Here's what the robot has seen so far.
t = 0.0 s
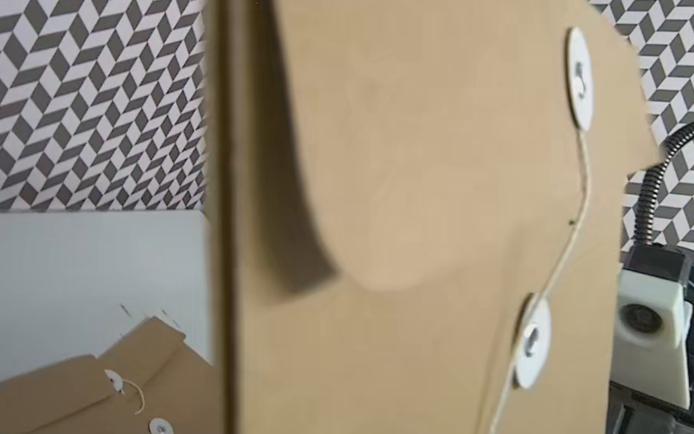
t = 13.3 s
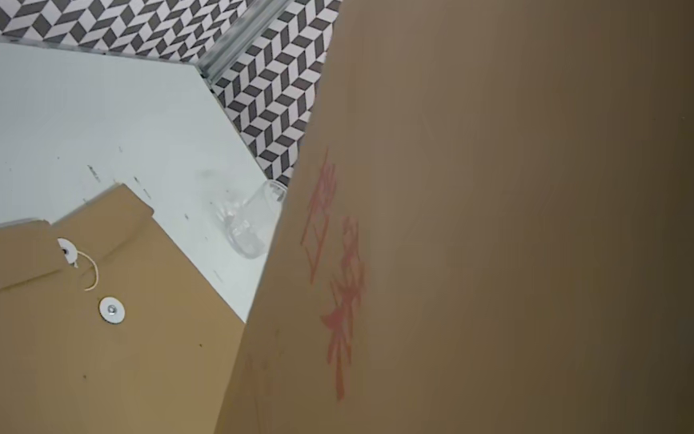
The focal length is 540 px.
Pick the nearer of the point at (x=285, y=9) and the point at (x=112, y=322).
The point at (x=112, y=322)
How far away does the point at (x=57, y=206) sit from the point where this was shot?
512 mm
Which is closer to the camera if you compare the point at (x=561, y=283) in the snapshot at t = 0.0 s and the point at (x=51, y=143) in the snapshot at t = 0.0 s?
The point at (x=561, y=283) in the snapshot at t = 0.0 s
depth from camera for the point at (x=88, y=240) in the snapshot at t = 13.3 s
515 mm
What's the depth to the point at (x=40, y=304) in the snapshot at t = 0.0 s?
538 mm
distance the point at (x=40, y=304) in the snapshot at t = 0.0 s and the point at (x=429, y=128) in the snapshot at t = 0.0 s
572 mm
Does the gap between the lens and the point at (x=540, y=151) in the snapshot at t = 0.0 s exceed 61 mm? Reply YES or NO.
YES
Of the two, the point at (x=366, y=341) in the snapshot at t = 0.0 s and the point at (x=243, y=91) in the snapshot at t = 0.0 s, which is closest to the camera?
The point at (x=243, y=91) in the snapshot at t = 0.0 s
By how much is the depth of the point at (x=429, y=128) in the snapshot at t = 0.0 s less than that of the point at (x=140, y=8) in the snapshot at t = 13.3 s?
602 mm
